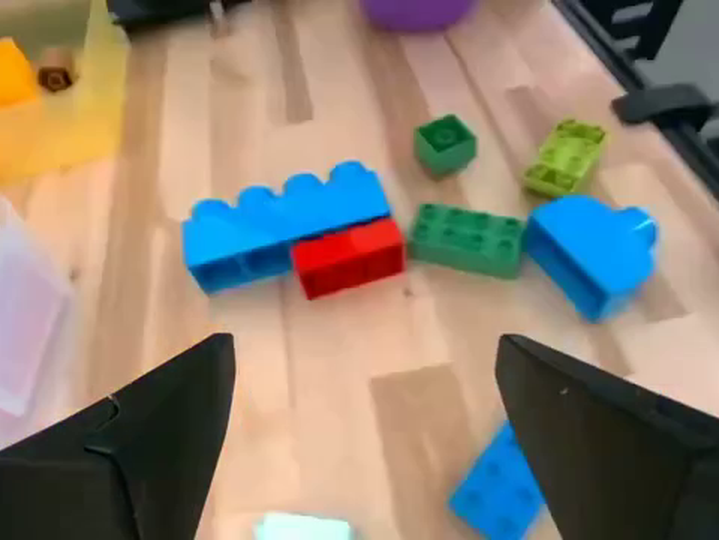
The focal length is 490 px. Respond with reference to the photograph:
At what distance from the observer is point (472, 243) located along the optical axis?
0.29 metres

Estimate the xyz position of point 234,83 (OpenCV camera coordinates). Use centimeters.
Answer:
(-11.4, -17.0, 43.4)

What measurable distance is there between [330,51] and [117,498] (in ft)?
1.48

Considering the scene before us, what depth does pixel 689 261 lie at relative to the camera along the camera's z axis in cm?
29.0

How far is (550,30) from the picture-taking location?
42.8 centimetres

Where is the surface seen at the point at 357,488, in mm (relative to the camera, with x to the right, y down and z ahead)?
(-1, 107, 236)

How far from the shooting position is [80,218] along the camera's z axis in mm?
357

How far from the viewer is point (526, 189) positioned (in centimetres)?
33.1

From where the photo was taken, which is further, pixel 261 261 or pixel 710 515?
pixel 261 261

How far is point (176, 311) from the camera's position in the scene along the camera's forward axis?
0.993 feet

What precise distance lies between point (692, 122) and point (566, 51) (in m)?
0.11

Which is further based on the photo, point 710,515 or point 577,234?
point 577,234

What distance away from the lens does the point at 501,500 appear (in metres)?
0.22

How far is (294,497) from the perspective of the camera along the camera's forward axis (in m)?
0.23

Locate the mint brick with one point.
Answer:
(300,527)

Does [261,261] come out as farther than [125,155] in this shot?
No

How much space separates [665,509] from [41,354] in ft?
1.02

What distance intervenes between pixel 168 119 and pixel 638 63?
1.269 ft
